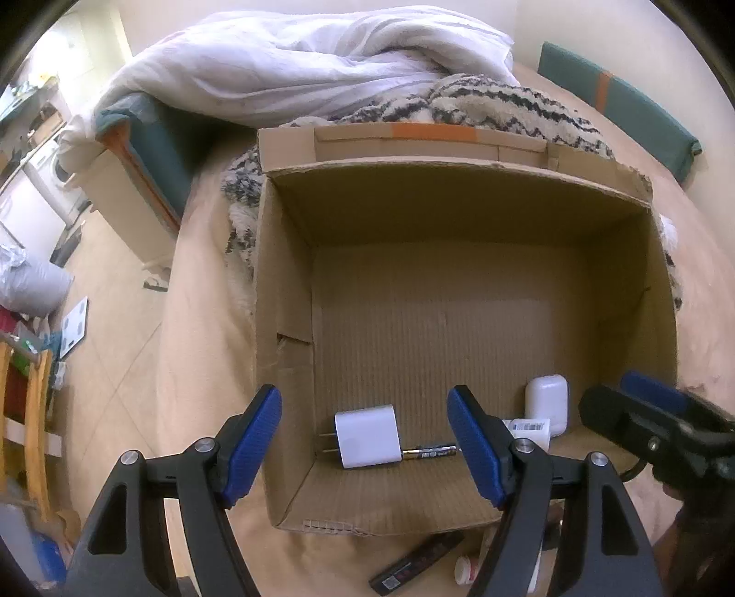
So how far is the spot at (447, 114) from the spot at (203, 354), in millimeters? 404
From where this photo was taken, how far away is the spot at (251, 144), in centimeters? 41.3
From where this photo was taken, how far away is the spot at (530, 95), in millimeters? 280
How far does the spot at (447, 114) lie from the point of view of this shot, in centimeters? 29.1
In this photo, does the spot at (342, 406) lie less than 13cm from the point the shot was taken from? no
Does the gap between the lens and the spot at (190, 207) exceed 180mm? yes
